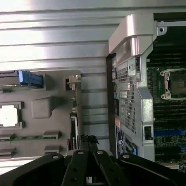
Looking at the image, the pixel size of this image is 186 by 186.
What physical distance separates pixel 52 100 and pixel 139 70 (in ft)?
0.596

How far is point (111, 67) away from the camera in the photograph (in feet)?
1.193

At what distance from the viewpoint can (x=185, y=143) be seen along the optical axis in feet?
1.277

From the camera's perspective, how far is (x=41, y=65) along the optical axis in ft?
1.196

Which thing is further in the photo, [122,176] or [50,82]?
[50,82]

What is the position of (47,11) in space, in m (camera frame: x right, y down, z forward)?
(-0.110, -0.199, 0.361)

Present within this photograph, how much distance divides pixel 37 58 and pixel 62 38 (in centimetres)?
7.9

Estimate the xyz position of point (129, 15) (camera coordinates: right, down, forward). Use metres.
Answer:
(0.051, -0.108, 0.217)

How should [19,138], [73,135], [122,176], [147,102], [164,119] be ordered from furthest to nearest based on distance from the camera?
[164,119]
[19,138]
[73,135]
[147,102]
[122,176]

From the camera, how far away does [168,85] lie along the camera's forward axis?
378mm

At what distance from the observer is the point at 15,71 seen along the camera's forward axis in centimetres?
21.2

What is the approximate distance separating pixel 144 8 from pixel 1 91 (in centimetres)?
38.6

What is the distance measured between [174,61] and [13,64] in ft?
1.267

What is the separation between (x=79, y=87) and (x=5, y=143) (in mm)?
224

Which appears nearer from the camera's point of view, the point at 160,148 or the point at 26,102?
the point at 26,102

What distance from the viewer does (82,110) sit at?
14.92 inches

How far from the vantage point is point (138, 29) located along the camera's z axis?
0.709 feet

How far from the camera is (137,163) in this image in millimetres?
96

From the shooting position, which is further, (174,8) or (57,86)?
(174,8)

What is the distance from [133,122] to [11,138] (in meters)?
0.271

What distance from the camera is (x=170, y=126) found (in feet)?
1.254

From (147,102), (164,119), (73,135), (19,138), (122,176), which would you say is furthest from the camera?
(164,119)

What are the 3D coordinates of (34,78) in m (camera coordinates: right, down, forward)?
(-0.104, -0.026, 0.264)
